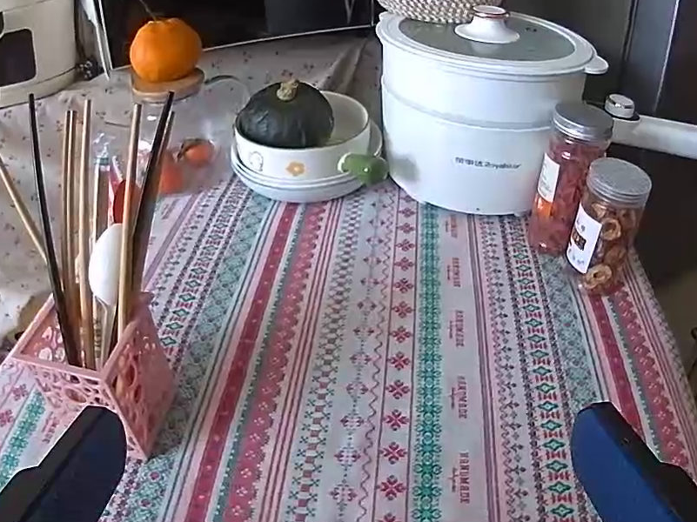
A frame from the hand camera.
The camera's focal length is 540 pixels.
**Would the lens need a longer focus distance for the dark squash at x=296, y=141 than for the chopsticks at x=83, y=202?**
Yes.

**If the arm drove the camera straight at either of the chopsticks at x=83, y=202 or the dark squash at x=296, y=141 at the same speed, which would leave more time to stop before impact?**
The dark squash.

